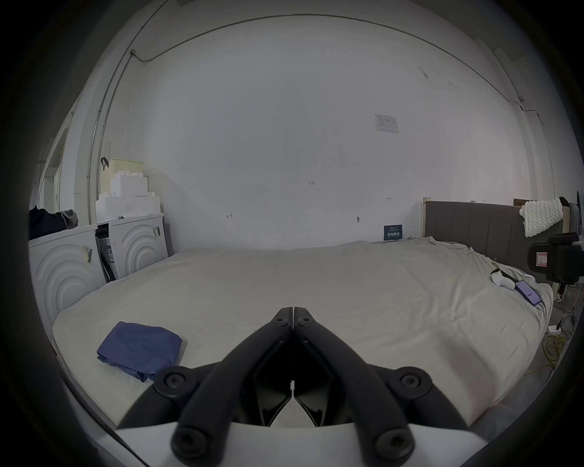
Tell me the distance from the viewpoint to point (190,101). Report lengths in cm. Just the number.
109.4
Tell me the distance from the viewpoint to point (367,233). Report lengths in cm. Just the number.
124.9
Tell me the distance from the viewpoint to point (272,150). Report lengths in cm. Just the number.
117.5
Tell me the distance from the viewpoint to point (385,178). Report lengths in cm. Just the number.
117.6
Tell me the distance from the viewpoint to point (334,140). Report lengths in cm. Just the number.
114.6
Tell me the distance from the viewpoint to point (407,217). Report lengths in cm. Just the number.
121.4
